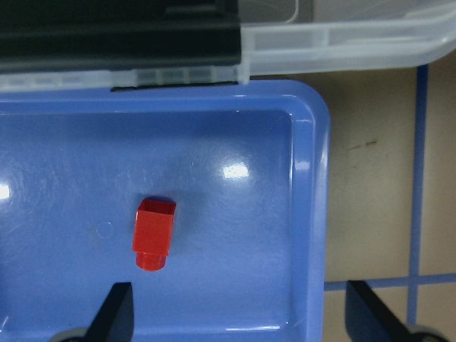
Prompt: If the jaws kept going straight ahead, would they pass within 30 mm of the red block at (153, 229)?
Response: No

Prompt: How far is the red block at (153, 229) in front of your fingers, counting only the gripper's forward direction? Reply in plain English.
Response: The red block at (153, 229) is 137 mm ahead.

